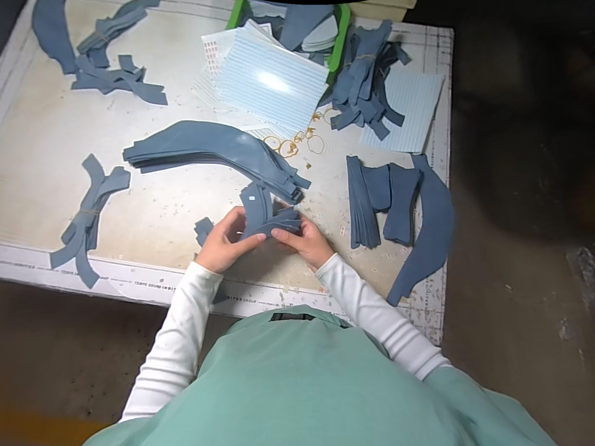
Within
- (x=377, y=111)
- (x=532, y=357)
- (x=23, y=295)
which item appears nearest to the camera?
(x=377, y=111)

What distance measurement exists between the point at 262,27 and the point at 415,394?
2.124 ft

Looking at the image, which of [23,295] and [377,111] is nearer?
[377,111]

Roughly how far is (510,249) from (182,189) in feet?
5.368

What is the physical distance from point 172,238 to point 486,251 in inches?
59.02

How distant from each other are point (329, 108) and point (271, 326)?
0.466 meters

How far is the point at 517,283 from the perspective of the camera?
136.6cm

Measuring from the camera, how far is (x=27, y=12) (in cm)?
57.7

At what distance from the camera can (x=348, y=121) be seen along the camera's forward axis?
21.87 inches

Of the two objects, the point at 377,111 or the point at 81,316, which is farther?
the point at 81,316

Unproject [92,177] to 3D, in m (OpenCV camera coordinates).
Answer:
(-0.412, -0.091, 0.510)

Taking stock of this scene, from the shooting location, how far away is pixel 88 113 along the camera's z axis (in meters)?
0.539

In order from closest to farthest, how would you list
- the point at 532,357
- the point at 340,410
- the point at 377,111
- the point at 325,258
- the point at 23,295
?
the point at 340,410, the point at 325,258, the point at 377,111, the point at 532,357, the point at 23,295

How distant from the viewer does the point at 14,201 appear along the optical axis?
1.644ft

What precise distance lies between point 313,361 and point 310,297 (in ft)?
0.827

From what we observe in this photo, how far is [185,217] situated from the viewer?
507 mm

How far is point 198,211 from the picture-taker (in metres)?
0.510

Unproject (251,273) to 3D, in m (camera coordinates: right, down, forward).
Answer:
(-0.089, 0.097, 0.485)

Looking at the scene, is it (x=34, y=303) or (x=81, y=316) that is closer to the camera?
(x=34, y=303)

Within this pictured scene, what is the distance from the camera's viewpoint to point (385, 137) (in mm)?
553

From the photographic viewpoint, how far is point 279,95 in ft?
1.812

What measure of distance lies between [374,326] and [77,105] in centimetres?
73.4

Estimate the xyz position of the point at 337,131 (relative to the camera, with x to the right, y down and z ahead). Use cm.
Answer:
(8.8, -20.1, 55.4)
